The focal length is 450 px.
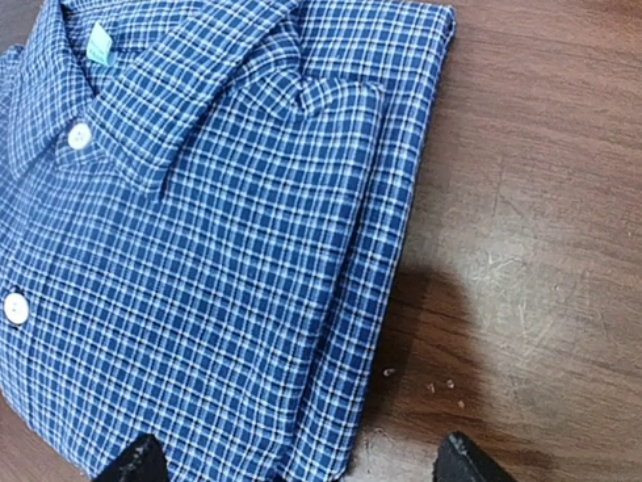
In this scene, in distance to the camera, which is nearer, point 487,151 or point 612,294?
point 612,294

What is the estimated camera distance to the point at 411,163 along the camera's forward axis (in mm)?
142

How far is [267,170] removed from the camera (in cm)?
15.2

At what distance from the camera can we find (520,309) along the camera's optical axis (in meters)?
0.139

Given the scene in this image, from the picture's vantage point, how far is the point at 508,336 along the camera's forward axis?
139 millimetres

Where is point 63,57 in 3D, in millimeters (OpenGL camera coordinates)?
(-122, 87, -174)

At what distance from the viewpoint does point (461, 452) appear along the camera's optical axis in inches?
3.24

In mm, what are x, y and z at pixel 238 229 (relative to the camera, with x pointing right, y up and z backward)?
(-28, 4, -148)

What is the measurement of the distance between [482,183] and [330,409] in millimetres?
92

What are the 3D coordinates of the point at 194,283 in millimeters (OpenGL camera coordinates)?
(-43, -14, -147)

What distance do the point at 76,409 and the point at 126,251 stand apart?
0.215ft

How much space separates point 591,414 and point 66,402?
191mm

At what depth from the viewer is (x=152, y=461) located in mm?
85

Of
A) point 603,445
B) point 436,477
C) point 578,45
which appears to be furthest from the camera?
point 578,45

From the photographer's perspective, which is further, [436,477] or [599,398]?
[599,398]

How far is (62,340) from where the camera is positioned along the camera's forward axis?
0.148 metres

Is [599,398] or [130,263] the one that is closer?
[599,398]

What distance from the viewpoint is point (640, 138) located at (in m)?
0.132

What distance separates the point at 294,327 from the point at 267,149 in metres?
0.062

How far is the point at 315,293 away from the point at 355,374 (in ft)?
0.095

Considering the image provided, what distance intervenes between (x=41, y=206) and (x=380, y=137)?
0.463 ft

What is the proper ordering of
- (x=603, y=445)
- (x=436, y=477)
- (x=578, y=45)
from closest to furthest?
1. (x=436, y=477)
2. (x=603, y=445)
3. (x=578, y=45)

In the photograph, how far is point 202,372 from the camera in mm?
141
